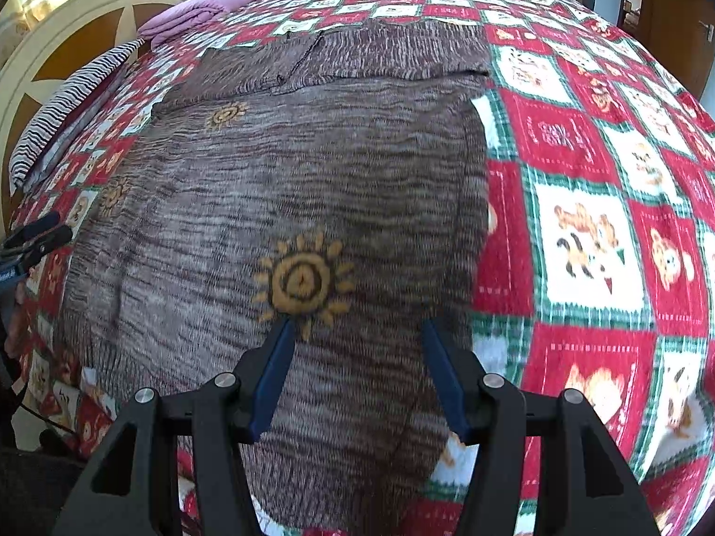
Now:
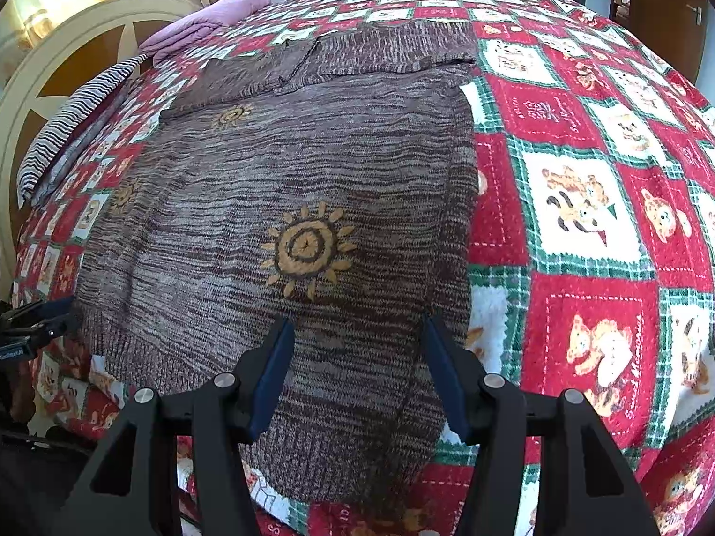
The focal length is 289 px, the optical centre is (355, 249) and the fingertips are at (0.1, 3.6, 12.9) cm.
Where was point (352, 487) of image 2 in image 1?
[344, 517]
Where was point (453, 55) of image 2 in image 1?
[467, 65]
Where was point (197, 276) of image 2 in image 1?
[186, 300]
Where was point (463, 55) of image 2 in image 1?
[477, 67]
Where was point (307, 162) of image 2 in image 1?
[304, 181]
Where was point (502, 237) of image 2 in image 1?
[508, 284]
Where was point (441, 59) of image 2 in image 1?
[454, 69]
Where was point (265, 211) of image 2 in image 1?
[258, 235]
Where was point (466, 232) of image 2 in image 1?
[472, 279]
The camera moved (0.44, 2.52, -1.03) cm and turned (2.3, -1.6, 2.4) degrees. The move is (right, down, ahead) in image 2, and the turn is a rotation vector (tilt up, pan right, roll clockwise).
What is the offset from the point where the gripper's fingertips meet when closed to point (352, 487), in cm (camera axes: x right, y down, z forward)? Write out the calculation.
In image 1: (344, 517)
Lens distortion: too large to triangulate
Depth: about 10.0 cm
Right of the camera: about -0.2 cm
Down from the camera: about 11.1 cm
Offset = (right, down, depth) - fingertips = (-0.2, 11.1, 10.0) - (0.1, 3.6, 12.9) = (-0.3, 7.5, -2.9) cm
Would the fingertips close on that exact spot? no
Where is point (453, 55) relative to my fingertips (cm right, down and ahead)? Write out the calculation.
In image 1: (467, 65)
Lens distortion: too large to triangulate
Depth: about 21.2 cm
Right of the camera: about 9.1 cm
Down from the camera: about -18.1 cm
Offset = (right, down, depth) - fingertips = (9.1, -18.1, 21.2) - (0.1, 3.6, 12.9) = (9.0, -21.7, 8.3) cm
Would the fingertips close on that exact spot? no
